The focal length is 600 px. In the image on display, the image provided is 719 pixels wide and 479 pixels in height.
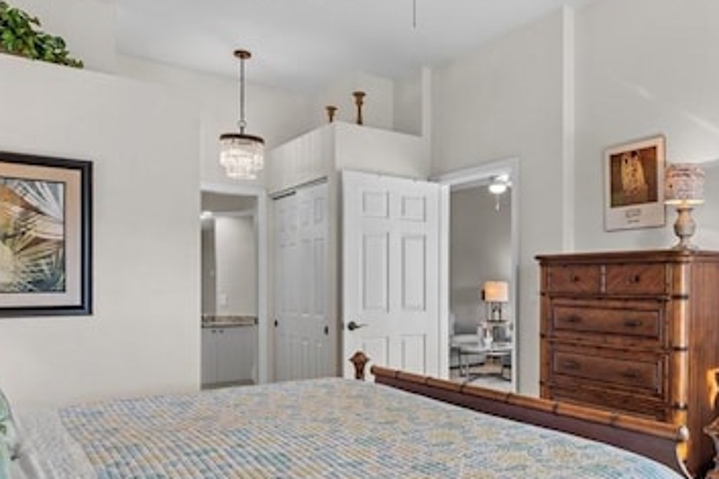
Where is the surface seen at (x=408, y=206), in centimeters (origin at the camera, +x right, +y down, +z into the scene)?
(40, -24, 473)

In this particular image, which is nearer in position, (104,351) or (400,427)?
(400,427)

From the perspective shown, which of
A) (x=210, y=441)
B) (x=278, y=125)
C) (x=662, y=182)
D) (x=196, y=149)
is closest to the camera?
(x=210, y=441)

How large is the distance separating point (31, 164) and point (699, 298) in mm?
3511

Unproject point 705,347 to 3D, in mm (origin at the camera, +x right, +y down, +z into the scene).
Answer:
(1724, 534, 2757)

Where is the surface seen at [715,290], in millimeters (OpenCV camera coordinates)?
(1825, 257, 2850)

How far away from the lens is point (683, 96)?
324cm

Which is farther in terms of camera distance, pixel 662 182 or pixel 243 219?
pixel 243 219

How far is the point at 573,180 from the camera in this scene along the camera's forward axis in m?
3.87

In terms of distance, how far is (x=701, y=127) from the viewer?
10.3ft

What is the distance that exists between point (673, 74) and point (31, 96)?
350 centimetres

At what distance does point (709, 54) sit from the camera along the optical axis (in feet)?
10.2

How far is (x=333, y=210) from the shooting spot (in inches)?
184

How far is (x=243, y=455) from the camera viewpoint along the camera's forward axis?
1629 millimetres

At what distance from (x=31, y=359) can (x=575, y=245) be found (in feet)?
10.5

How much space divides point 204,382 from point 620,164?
4929 millimetres

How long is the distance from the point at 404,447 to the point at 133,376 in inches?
97.0

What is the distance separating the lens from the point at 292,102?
5.86m

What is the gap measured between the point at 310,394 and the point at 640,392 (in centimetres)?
162

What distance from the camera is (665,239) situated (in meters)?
3.24

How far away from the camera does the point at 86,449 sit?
1753mm

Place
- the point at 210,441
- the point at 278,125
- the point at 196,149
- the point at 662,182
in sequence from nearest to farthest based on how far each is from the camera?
the point at 210,441 < the point at 662,182 < the point at 196,149 < the point at 278,125

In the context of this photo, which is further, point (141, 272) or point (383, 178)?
point (383, 178)
